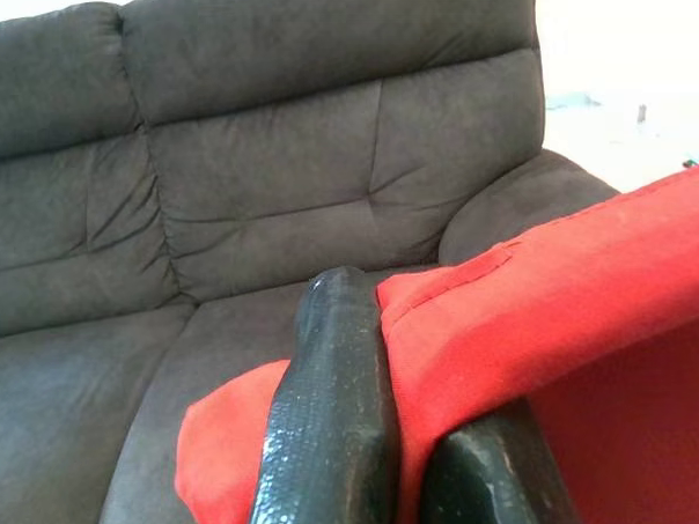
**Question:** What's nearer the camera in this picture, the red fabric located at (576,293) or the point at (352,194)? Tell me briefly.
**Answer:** The red fabric located at (576,293).

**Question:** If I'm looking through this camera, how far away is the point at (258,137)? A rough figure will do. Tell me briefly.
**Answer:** Maybe 0.75 m.

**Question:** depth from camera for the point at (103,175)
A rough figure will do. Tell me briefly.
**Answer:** Estimated at 0.79 m.

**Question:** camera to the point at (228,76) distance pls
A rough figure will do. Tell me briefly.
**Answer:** Approximately 0.72 m.

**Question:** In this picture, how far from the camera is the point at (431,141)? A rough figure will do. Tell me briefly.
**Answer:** Somewhere near 0.73 m.

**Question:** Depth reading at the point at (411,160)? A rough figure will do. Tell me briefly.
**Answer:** Somewhere near 0.74 m.

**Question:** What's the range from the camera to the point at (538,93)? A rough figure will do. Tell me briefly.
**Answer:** Estimated at 0.76 m.

